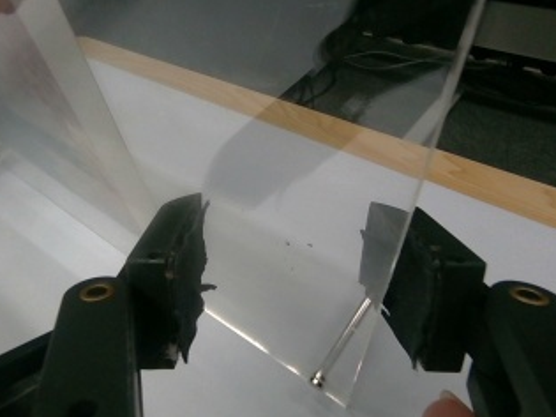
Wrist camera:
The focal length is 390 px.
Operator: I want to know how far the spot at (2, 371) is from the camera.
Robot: 6 cm
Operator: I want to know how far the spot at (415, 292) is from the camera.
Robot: 8 cm
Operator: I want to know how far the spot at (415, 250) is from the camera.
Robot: 8 cm
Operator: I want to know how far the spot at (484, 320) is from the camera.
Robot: 7 cm
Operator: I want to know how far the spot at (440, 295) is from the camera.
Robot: 8 cm
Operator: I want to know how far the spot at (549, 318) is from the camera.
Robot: 7 cm
